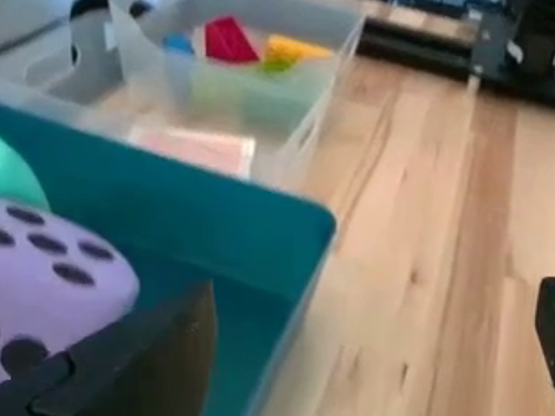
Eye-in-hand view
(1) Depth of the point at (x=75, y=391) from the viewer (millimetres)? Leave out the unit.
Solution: 67
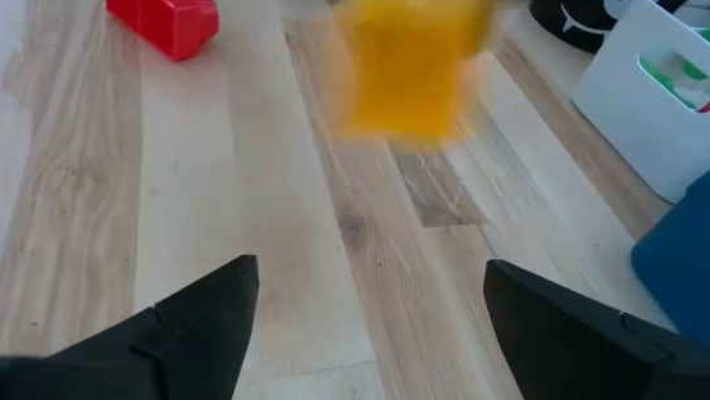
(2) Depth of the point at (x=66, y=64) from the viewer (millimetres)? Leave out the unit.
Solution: 216
